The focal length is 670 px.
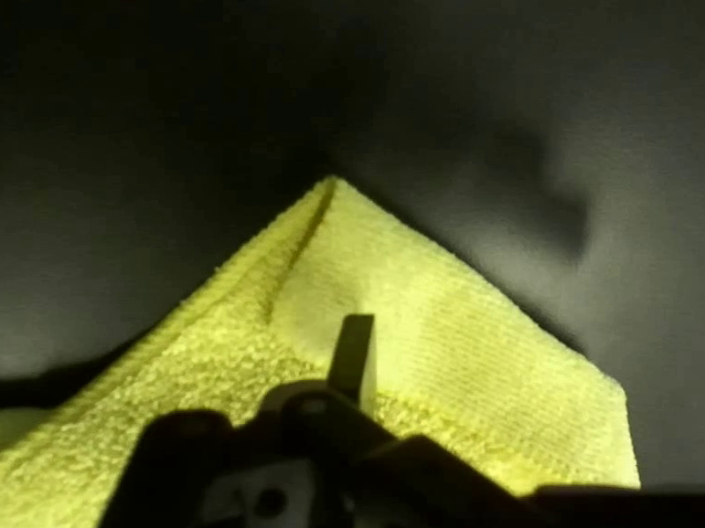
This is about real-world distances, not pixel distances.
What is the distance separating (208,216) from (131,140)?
0.025 meters

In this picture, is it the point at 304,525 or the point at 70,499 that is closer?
the point at 304,525

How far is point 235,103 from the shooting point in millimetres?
165

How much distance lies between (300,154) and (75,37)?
0.055 metres

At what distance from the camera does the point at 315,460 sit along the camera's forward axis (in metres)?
0.107

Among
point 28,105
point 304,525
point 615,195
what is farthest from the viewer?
point 615,195

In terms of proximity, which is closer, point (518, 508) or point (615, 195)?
point (518, 508)

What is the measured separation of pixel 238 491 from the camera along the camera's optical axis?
0.113 metres

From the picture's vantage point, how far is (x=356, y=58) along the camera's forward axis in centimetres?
16.4

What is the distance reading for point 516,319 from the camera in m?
0.180

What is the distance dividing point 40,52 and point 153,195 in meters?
0.039

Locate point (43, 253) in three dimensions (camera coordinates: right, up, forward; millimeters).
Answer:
(-74, 3, 172)

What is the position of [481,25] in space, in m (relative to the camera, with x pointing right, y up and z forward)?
(0.033, 0.060, 0.165)

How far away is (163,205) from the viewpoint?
6.75 inches

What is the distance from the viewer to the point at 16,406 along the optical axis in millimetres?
185

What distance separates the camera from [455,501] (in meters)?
0.085

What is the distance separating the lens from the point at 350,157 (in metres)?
0.173

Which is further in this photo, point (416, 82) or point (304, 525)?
point (416, 82)

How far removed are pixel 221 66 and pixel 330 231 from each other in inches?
1.84

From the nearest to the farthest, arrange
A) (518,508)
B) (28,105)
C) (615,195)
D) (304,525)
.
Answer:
(518,508) < (304,525) < (28,105) < (615,195)

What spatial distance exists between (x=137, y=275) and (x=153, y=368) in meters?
0.024

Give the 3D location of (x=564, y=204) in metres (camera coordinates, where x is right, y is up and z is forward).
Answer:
(0.061, 0.017, 0.187)

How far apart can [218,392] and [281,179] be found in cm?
5.7
